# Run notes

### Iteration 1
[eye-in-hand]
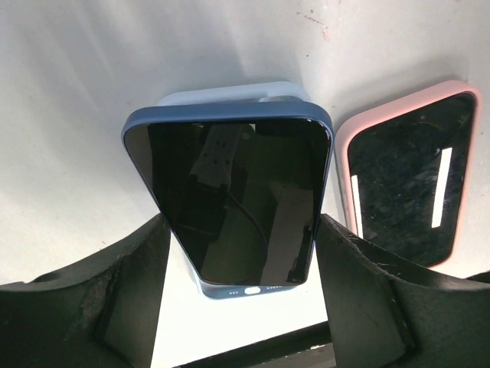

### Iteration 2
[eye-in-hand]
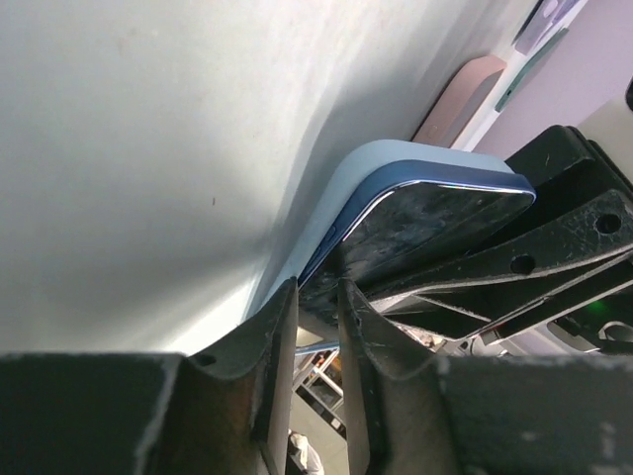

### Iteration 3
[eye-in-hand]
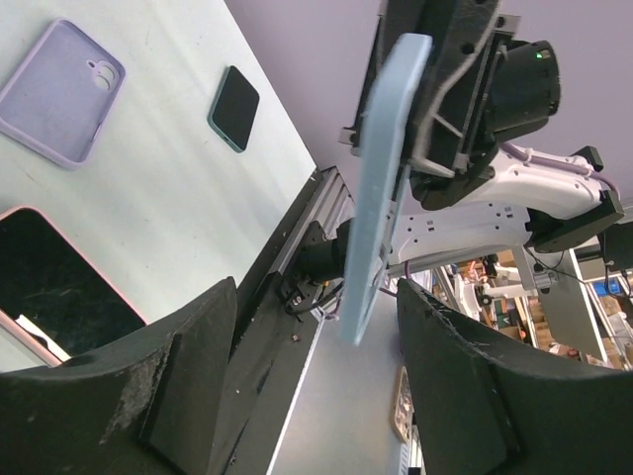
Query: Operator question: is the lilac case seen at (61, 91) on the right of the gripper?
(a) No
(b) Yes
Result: (a) No
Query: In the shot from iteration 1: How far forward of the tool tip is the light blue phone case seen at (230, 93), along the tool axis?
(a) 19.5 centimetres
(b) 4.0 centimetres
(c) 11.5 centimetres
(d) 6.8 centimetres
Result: (b) 4.0 centimetres
